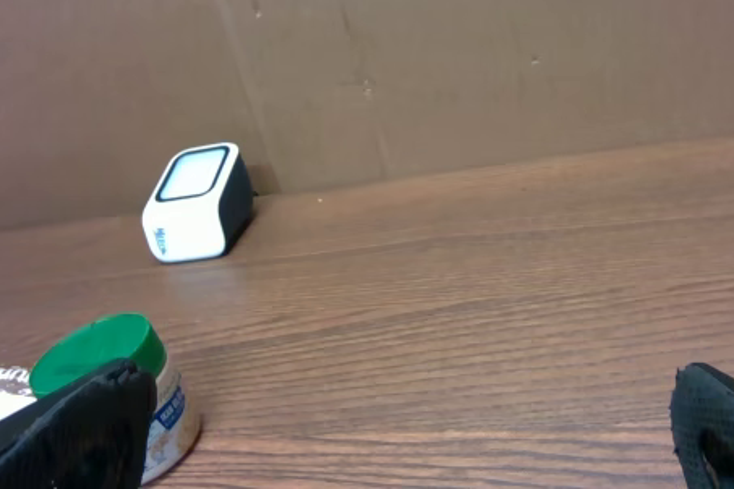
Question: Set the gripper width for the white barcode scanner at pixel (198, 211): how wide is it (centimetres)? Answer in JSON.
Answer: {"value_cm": 11.5}

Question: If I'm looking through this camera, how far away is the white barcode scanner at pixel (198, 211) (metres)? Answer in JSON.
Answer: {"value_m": 0.543}

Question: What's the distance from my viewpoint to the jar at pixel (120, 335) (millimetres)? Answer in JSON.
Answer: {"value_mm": 311}

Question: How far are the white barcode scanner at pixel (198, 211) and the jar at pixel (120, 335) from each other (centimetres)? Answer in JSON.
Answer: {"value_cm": 24.7}

